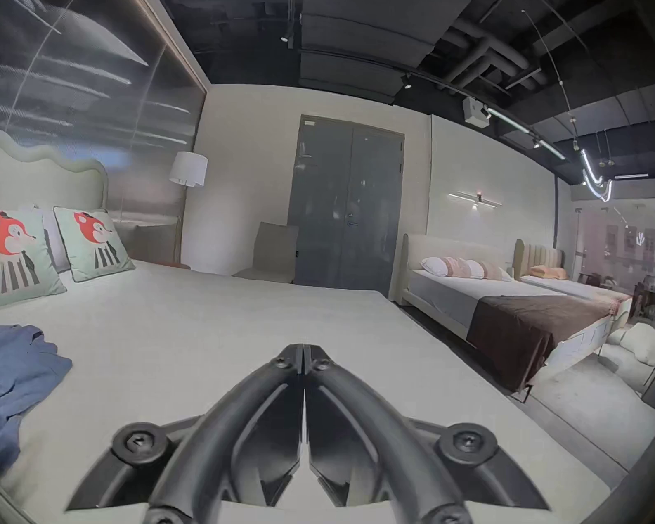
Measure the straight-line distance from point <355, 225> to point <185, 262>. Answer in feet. 7.3 feet
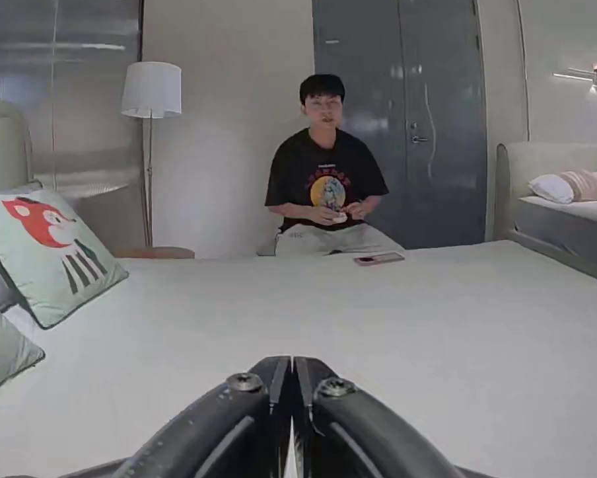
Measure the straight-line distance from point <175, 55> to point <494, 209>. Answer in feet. 9.6 feet
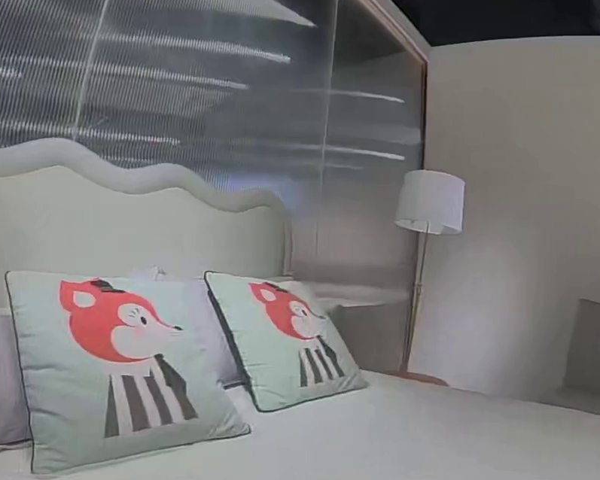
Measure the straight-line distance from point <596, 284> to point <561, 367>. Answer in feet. 1.9 feet
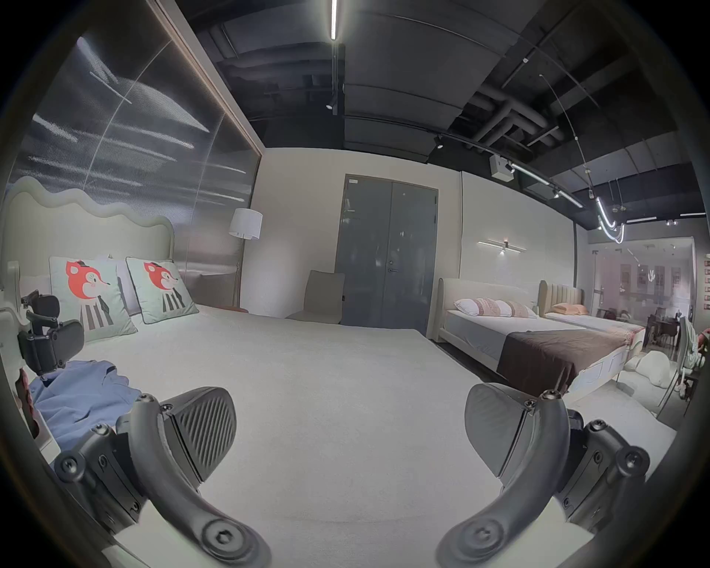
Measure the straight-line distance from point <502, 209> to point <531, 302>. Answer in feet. 5.9 feet
